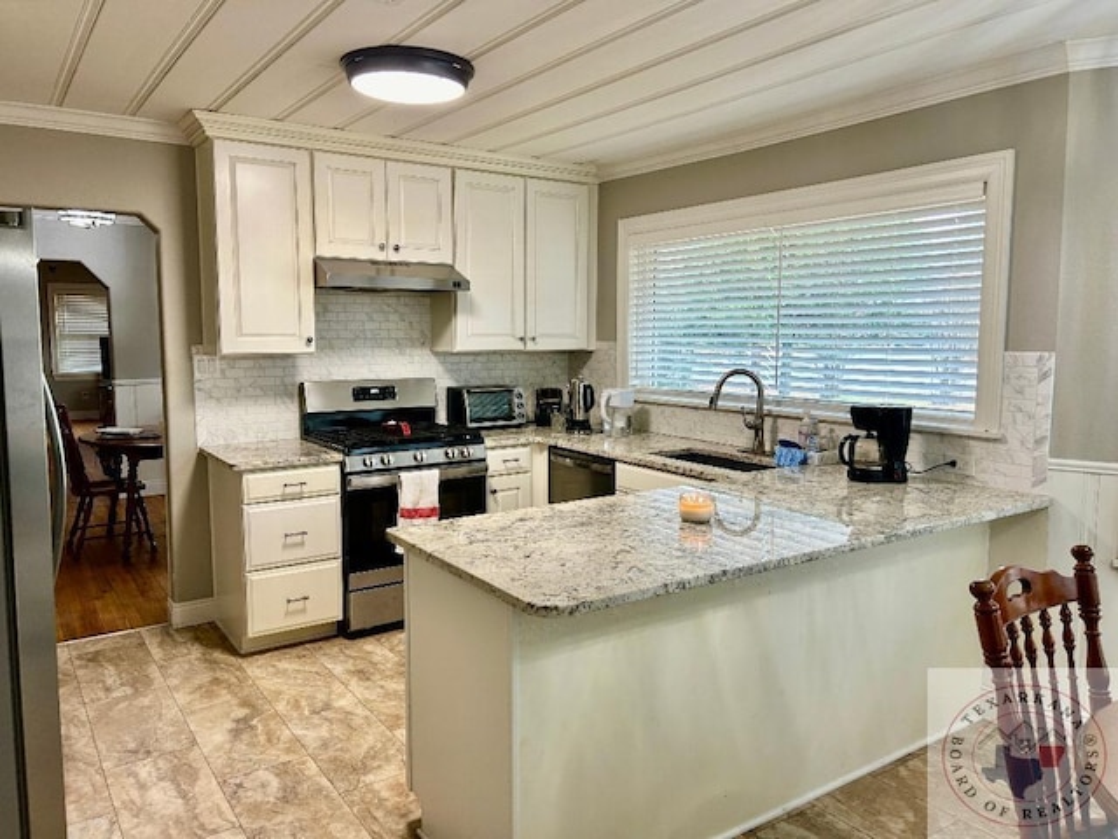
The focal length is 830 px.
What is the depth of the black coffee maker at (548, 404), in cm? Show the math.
Edge pixels: (548, 386), (548, 427)
Actual span ~ 24.1 cm
Apparent span = 427 - 386 = 41 px
Depth = focal length * actual span / apparent span = 830 * 24.1 / 41 = 487.9 cm
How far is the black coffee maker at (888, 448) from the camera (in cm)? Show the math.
Edge pixels: (875, 405), (875, 483)
Actual span ~ 29.0 cm
Apparent span = 483 - 405 = 78 px
Depth = focal length * actual span / apparent span = 830 * 29.0 / 78 = 308.6 cm
